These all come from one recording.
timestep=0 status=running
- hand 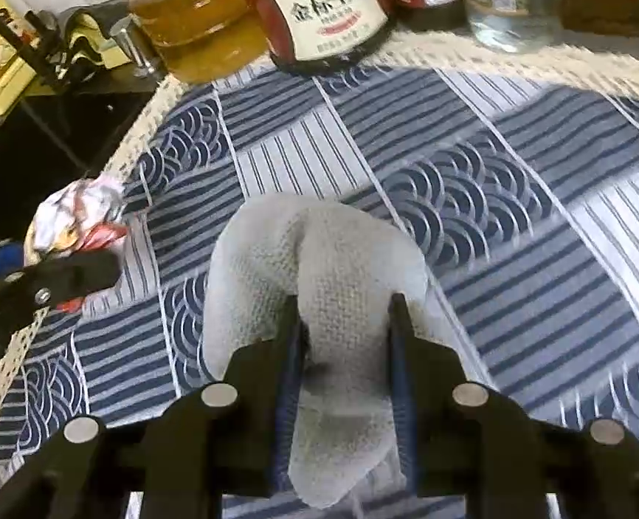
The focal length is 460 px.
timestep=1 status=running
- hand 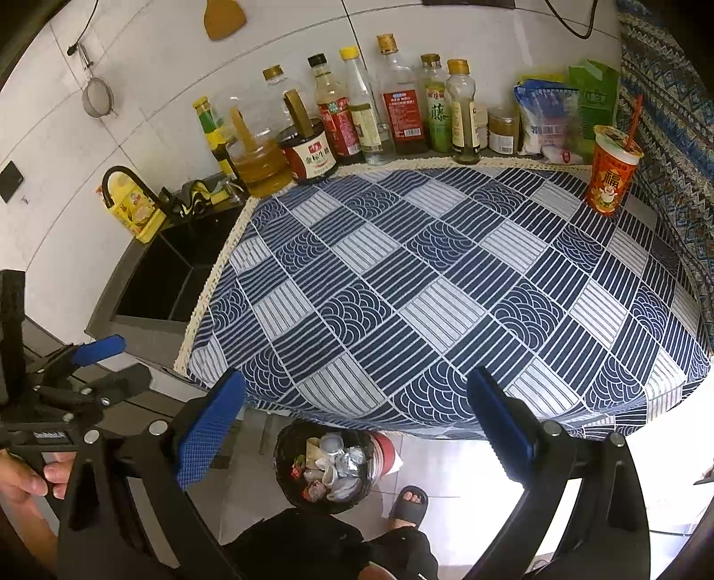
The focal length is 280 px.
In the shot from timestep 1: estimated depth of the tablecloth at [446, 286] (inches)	12.5
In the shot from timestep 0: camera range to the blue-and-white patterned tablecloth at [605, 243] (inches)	7.1
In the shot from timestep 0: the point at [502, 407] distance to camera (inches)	3.0
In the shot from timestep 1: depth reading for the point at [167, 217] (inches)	28.0
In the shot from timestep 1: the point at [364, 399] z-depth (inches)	10.7
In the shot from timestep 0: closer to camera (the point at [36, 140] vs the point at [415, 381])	point at [415, 381]
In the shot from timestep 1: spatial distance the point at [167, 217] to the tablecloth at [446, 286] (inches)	33.4
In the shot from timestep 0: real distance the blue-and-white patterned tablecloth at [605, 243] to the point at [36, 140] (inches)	30.1
